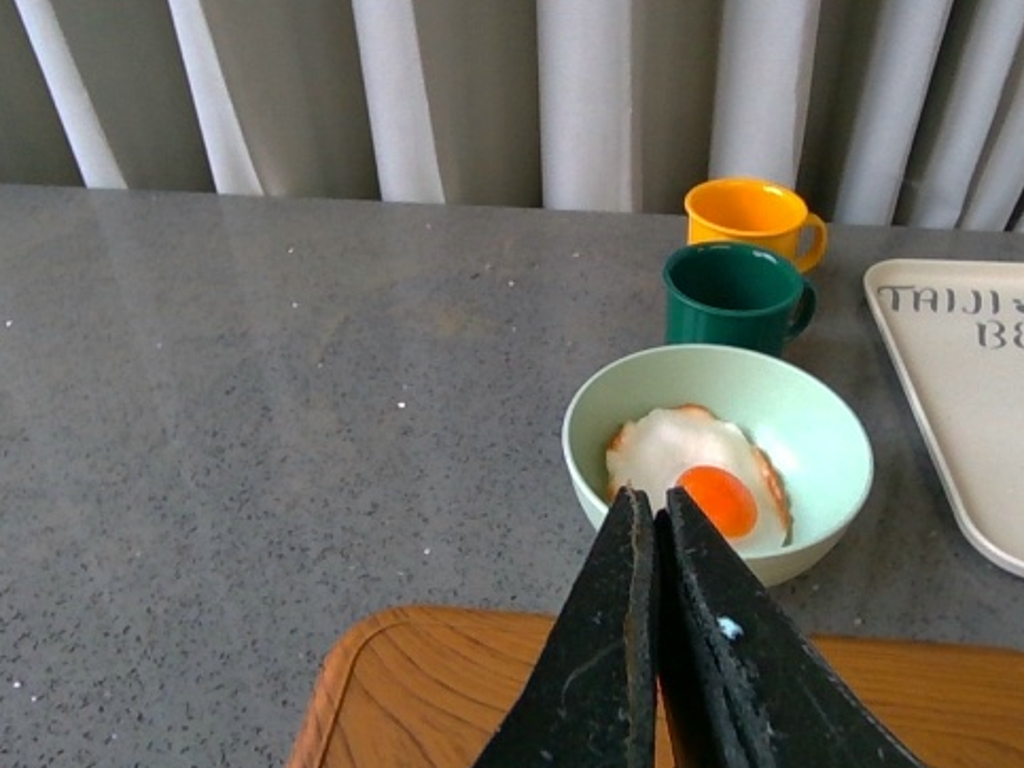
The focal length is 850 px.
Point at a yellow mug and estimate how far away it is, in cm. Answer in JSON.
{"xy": [764, 213], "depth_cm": 55.7}
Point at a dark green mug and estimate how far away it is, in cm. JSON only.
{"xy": [734, 293], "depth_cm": 48.8}
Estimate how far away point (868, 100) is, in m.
0.603
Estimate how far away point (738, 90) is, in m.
0.600
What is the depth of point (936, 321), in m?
0.538
